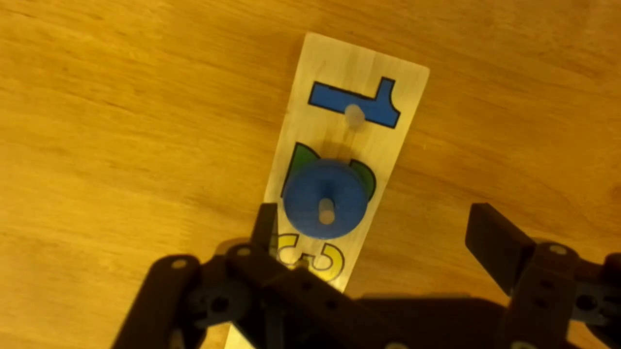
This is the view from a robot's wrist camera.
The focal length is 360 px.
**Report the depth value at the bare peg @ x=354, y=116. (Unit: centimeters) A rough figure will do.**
16

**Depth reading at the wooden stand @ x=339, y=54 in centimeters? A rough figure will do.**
15

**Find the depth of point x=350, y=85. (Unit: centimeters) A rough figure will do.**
16

